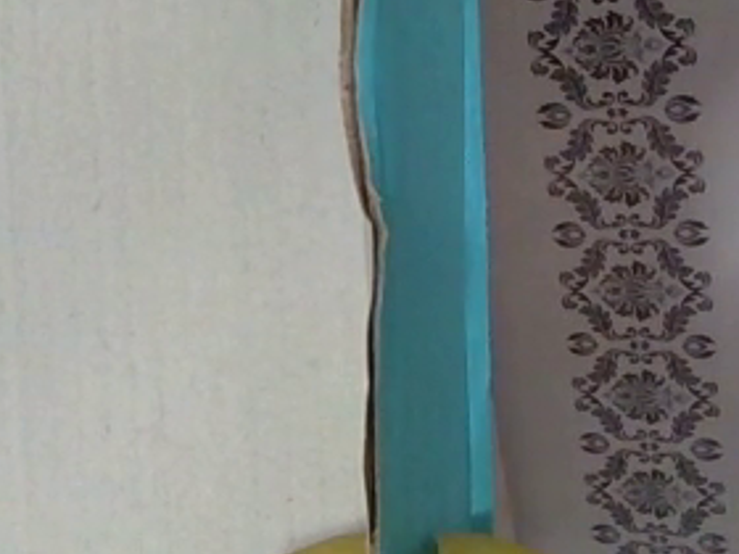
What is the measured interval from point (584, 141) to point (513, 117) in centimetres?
3.4

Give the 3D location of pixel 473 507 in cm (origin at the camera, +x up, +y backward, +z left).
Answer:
(-2.0, -9.3, -0.9)

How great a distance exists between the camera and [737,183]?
0.442m

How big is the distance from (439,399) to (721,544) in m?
0.499

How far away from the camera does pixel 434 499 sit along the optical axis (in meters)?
0.090

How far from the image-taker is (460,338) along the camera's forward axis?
9.2 centimetres

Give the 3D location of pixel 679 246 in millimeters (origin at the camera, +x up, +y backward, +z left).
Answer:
(14, -467, -141)

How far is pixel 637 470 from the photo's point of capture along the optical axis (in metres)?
0.536

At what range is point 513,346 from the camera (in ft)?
1.720

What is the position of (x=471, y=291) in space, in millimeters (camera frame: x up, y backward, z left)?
(-1, -93, -9)

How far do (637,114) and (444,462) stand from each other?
37.9cm

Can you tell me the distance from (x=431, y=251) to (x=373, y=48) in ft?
0.059

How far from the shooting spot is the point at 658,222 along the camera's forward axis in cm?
46.5

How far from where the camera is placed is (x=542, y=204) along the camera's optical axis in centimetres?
48.1

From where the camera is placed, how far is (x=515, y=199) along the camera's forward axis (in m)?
0.484

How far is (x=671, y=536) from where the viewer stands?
55.0cm

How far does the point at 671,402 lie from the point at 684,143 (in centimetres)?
13.6
